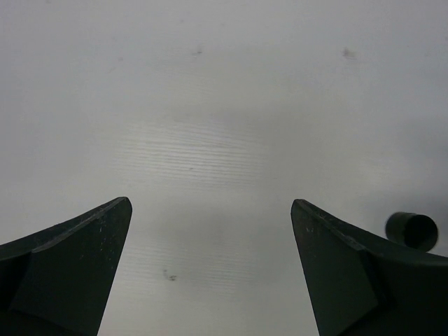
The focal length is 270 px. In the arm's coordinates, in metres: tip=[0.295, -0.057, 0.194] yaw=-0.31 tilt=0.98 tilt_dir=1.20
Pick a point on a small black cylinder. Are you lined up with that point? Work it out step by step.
Small black cylinder: at (412, 229)
Going straight down, the gripper lands at: (202, 200)
Error right in the picture ~ 0.245 m
Error up in the picture ~ -0.034 m
Picture right, in the arm's axes = (cos(yaw), sin(yaw)) = (cos(-0.31), sin(-0.31)) = (0.952, -0.305)
Picture up, in the arm's axes = (-sin(yaw), cos(yaw)) = (0.305, 0.952)
Move = error right * picture right + error up * picture up = 0.245 * (0.952, -0.305) + (-0.034) * (0.305, 0.952) = (0.223, -0.107) m
Goal = tip + move = (0.295, -0.057) + (0.223, -0.107) = (0.518, -0.164) m
Length of the move = sqrt(0.223**2 + (-0.107)**2) = 0.247 m
Lined up (within 0.02 m)? 0.247 >= 0.02, so no
